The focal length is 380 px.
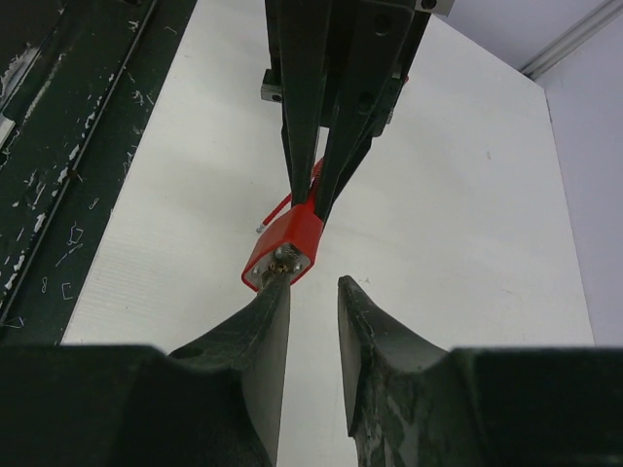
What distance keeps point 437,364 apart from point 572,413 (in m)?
0.011

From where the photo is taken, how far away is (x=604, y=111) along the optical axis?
693 millimetres

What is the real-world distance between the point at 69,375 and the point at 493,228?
61.4 centimetres

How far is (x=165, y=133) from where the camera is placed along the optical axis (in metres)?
0.378

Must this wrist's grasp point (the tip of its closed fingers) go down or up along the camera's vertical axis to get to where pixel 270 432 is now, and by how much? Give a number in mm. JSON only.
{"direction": "down", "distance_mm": 26}

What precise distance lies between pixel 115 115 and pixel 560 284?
664mm

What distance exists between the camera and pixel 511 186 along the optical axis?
635 mm

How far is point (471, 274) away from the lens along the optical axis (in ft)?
1.692

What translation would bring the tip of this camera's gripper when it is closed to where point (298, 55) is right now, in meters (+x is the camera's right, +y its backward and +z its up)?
(-0.006, -0.009, 0.095)

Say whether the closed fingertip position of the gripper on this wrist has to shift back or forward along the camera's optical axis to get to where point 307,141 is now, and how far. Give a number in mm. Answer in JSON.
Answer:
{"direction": "forward", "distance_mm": 32}

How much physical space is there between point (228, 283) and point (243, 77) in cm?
25.1

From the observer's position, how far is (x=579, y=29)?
2.491 ft

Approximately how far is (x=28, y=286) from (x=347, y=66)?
297 mm

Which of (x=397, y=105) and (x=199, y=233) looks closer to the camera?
(x=199, y=233)

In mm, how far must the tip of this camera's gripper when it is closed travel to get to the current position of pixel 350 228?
301

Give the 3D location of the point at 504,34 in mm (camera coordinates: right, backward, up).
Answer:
(401, -796, 430)

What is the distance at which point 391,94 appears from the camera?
0.198m

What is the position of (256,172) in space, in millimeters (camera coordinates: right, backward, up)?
(-63, -411, 70)

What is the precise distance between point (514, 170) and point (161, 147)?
22.61 inches

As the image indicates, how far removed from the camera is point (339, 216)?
0.444 meters

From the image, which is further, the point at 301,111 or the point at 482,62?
the point at 482,62

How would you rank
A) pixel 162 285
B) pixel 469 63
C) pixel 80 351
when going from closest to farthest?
pixel 80 351, pixel 162 285, pixel 469 63

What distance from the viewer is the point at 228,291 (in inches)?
13.88

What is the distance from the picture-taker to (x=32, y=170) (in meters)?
0.310

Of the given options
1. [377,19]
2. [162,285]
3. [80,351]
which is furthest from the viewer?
[162,285]

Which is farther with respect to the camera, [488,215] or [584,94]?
[584,94]

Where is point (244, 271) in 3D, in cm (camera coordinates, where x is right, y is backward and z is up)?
(-3.0, -16.4, -1.5)
